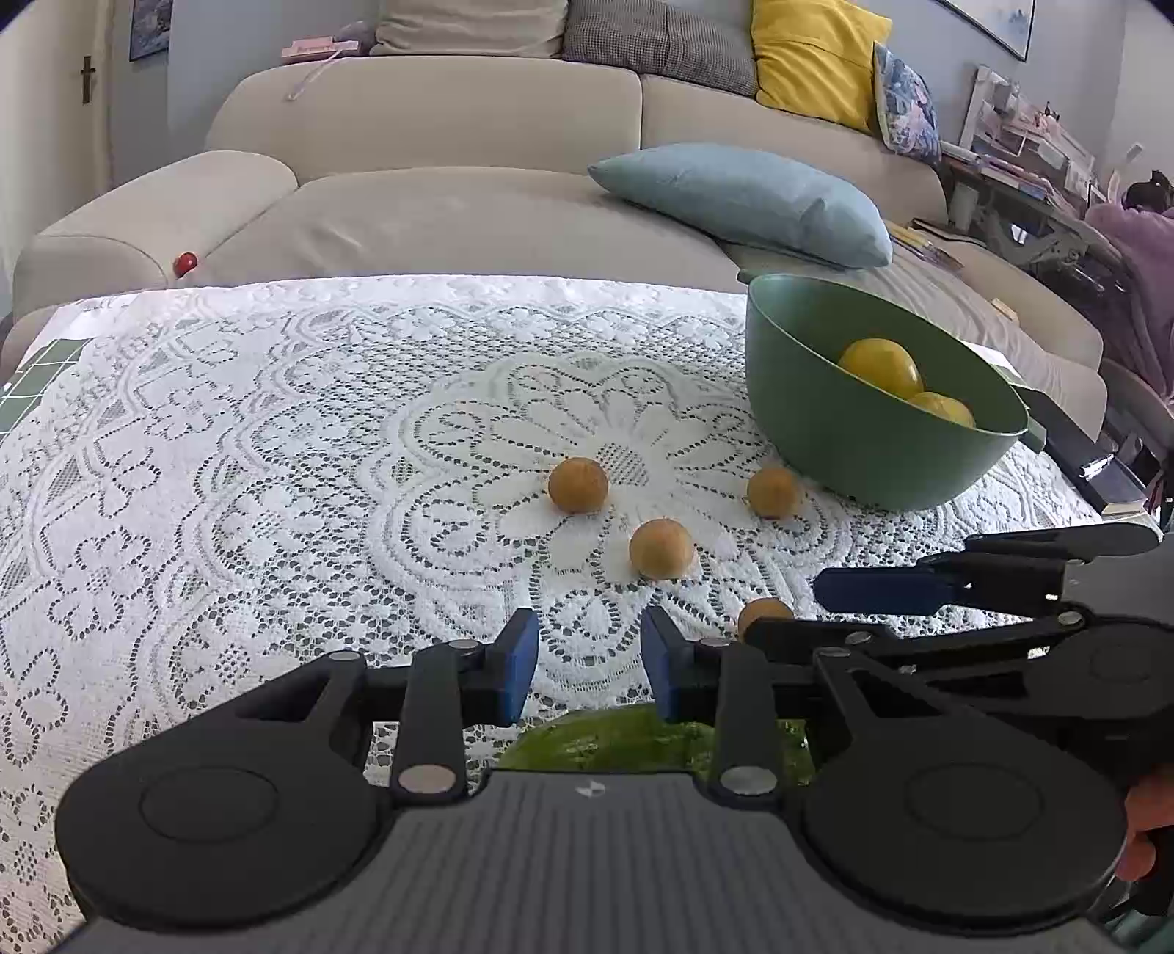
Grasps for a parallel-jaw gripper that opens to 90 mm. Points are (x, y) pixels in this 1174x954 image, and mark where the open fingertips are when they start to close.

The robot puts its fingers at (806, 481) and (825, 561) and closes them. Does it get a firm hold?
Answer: No

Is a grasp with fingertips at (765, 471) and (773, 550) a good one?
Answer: Yes

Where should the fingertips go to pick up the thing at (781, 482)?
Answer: [[730, 521], [806, 498]]

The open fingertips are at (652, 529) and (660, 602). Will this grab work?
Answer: Yes

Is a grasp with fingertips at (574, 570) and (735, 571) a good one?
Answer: Yes

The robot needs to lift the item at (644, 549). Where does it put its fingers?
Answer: [[599, 562], [710, 564]]

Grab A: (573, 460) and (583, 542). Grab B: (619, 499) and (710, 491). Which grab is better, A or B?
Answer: A

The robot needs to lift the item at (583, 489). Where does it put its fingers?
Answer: [[510, 481], [644, 515]]

